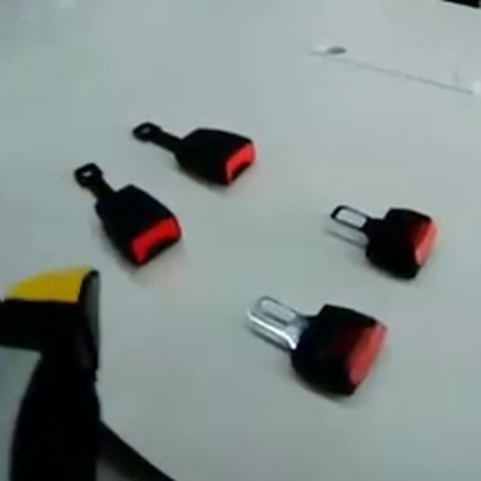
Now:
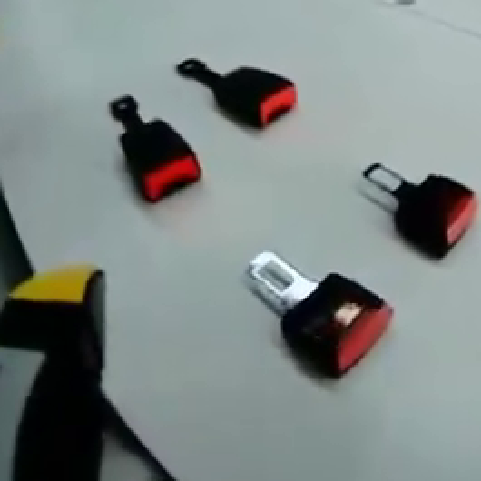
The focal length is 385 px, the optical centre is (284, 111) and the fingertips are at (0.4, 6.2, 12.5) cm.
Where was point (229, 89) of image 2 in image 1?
[189, 150]
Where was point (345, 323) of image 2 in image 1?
[350, 346]
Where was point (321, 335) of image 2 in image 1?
[331, 358]
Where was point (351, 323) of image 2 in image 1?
[354, 345]
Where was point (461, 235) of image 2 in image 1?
[427, 256]
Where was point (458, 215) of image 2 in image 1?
[422, 240]
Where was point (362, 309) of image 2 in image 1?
[361, 331]
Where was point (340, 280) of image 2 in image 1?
[335, 310]
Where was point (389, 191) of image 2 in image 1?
[356, 228]
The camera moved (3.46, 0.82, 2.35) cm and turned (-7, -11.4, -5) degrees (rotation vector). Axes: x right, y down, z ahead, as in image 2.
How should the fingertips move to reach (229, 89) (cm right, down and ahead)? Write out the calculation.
In image 1: (189, 150)
Lens distortion: small
Without the rotation = (189, 150) rotated by (7, 11.4, 5) degrees = (267, 97)
Disparity in x = 267 - 229 = 38 px
Pixels from centre = 267 - 284 = -17 px
Depth = (focal length * move right - pixels from centre * move ahead) / disparity = (385 * 3.46 - (-17) * 2.35) / 38 = (1332.1 - (-39.95)) / 38 = 1372.05 / 38 = 36.1 cm
Right of the camera = (x - centre x) * depth / focal length = (229 - 284) * 36.1 / 385 = -5.2 cm
Down from the camera = (y - centre y) * depth / focal length = (89 - 111) * 36.1 / 385 = -2.1 cm
From the fingertips = (right, down, depth) - fingertips = (-5.2, -2.1, 36.1) - (0.4, 6.2, 12.5) = (-5.6, -8.3, 23.6) cm
Between the fingers? no
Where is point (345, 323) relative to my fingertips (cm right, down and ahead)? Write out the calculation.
In image 1: (350, 346)
Lens distortion: noticeable, but triangulation still works here
Without the rotation = (350, 346) rotated by (7, 11.4, 5) degrees = (407, 303)
Disparity in x = 407 - 345 = 62 px
Pixels from centre = 407 - 284 = 123 px
Depth = (focal length * move right - pixels from centre * move ahead) / disparity = (385 * 3.46 - 123 * 2.35) / 62 = (1332.1 - 289.05) / 62 = 1043.05 / 62 = 16.8 cm
Right of the camera ≈ 3.0 cm
Down from the camera ≈ 10.5 cm
From the fingertips = (right, down, depth) - fingertips = (3.0, 10.5, 16.8) - (0.4, 6.2, 12.5) = (2.6, 4.3, 4.3) cm
Between the fingers? no
